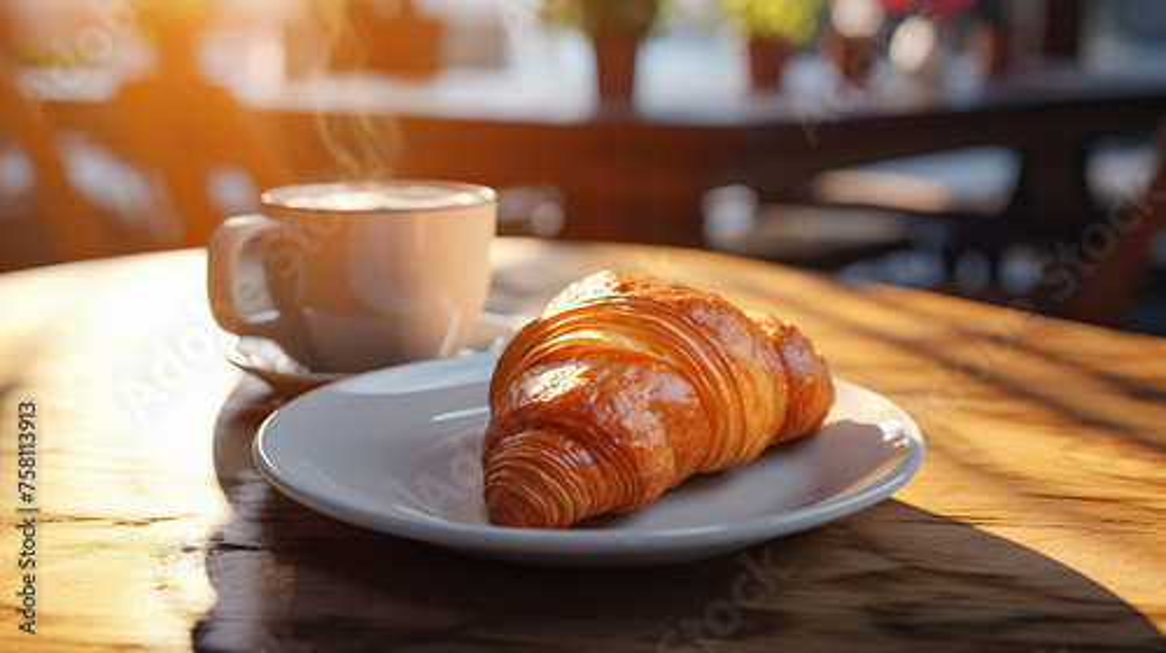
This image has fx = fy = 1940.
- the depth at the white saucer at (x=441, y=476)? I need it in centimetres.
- 60.9 cm
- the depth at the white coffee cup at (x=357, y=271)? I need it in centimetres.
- 74.5 cm
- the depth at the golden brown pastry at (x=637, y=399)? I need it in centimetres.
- 57.9 cm
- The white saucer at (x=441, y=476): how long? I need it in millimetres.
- 199 mm
